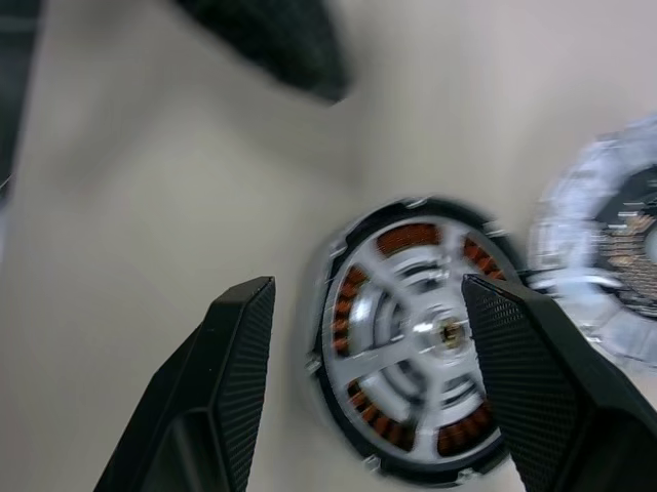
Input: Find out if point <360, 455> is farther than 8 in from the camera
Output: no
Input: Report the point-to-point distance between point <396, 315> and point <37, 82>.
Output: about 5.7 in
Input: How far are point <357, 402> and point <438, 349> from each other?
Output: about 1.2 in
